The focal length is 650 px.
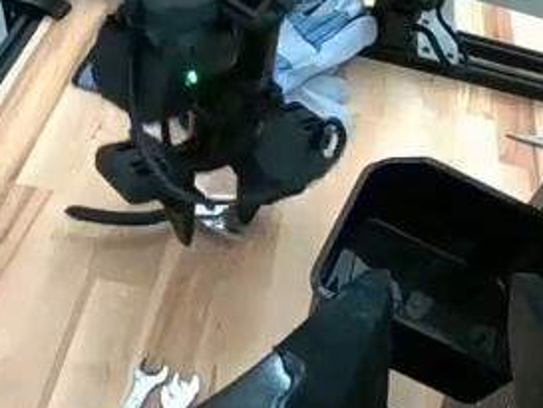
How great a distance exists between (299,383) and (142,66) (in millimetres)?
357

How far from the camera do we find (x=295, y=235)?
57.7 cm

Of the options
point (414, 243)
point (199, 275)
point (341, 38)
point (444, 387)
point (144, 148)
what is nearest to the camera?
point (444, 387)

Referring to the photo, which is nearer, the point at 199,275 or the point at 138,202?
the point at 138,202

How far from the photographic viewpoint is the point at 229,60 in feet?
1.407

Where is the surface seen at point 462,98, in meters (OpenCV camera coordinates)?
(0.225, -0.125, 0.729)

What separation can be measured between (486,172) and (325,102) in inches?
7.37

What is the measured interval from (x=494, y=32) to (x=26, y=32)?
553 millimetres

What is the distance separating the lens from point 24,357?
48.5cm

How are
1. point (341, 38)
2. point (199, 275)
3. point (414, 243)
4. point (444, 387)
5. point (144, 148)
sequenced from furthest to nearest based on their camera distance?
point (341, 38)
point (199, 275)
point (144, 148)
point (414, 243)
point (444, 387)

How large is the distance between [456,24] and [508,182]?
0.850 feet

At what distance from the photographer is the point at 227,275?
21.45 inches

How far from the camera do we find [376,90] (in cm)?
71.4

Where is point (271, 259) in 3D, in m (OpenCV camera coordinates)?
(0.002, 0.047, 0.559)

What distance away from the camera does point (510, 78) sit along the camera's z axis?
2.441 feet

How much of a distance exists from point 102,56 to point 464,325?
26.7cm

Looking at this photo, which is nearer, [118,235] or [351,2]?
[118,235]

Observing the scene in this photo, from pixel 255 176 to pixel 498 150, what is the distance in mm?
342

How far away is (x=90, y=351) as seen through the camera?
0.493 metres

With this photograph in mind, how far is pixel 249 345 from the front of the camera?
0.509m

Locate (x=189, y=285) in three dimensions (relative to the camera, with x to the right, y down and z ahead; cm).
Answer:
(-6.2, 6.4, 53.4)

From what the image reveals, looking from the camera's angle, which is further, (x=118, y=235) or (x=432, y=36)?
(x=432, y=36)

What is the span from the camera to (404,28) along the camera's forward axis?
73.0cm
